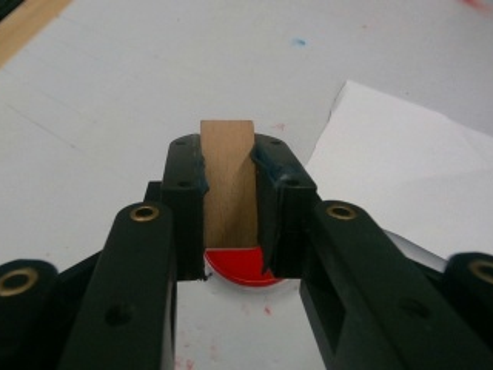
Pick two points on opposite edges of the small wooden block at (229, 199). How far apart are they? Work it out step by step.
True size: about 3.9 cm
Edges: (226, 121), (231, 248)
Apparent size = sqrt((231 - 226)^2 + (248 - 121)^2) = 127 px
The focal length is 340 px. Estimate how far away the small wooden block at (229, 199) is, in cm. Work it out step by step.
Distance = focal length * true size / apparent size = 340 * 3.9 / 127 = 10.4 cm
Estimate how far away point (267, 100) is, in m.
0.287
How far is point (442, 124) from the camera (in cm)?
25.0
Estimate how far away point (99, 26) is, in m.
0.367
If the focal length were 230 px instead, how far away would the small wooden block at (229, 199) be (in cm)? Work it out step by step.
Distance = focal length * true size / apparent size = 230 * 3.9 / 127 = 7.1 cm
